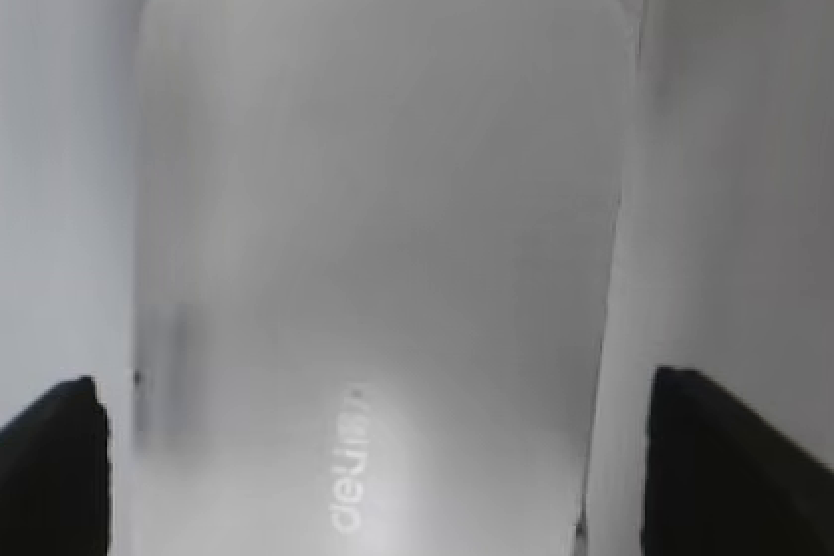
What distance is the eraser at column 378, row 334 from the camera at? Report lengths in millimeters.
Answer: About 136 millimeters.
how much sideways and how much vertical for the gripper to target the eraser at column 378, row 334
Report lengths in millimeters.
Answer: 1 millimeter right, 4 millimeters up.
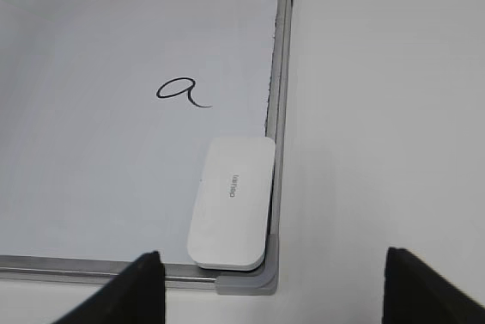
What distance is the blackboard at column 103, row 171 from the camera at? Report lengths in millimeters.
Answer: About 407 millimeters.
